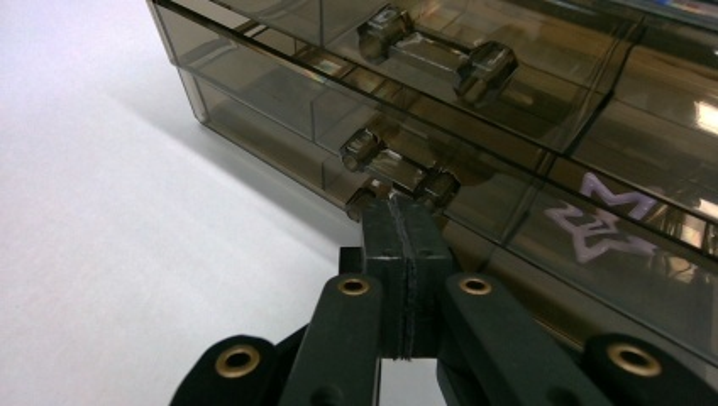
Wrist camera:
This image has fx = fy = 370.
Seen from the camera, which is farther off, the point at (41, 115) or the point at (97, 263)?
(A) the point at (97, 263) (B) the point at (41, 115)
Answer: B
Would you say the point at (29, 340) sits under 2 inches away from the camera?
(A) Yes (B) No
Answer: B
Roughly how far is the point at (224, 274) from the point at (439, 95) in the actual scene?
(A) 6 inches (B) 4 inches
Answer: B
